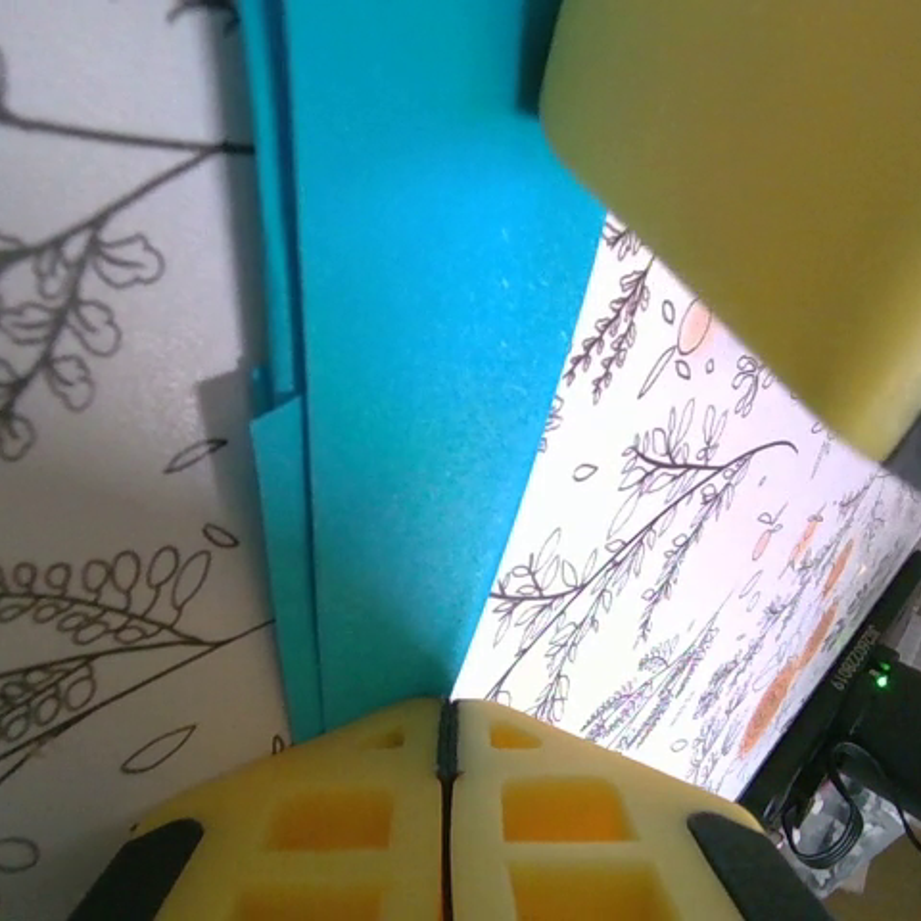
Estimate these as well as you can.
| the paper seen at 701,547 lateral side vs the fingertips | Right. |
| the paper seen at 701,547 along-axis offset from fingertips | 0.055 metres. |
